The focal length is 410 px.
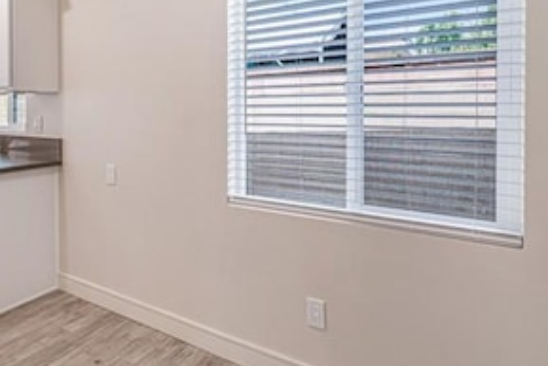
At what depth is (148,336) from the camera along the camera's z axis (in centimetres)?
237

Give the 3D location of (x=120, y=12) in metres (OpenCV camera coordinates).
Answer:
(-0.93, -1.04, 2.22)

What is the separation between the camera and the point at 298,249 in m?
1.91

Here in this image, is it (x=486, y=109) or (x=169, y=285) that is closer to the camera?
(x=486, y=109)

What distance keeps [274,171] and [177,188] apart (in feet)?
1.92

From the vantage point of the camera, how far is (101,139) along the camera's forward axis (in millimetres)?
2451

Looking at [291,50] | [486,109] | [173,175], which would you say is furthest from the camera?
[173,175]

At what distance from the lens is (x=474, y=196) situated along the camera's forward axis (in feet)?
5.13

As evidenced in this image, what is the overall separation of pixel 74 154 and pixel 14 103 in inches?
36.6

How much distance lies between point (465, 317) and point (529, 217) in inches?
16.9

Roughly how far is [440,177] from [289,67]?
77 cm

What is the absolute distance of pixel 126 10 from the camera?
219cm

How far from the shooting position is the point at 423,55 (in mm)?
1526

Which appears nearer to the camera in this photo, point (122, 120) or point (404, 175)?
point (404, 175)

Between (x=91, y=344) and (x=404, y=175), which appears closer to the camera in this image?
(x=404, y=175)

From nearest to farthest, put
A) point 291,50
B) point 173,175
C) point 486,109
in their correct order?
point 486,109, point 291,50, point 173,175

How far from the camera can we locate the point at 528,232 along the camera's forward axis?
58.4 inches

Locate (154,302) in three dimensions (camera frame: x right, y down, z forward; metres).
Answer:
(-0.70, 0.64, 2.43)

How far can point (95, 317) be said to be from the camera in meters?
2.54

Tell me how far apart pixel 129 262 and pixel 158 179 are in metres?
0.57

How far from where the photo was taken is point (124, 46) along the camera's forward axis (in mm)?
2239

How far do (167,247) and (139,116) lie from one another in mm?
752

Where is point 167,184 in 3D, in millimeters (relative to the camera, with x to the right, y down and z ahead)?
(-600, -18, 2235)
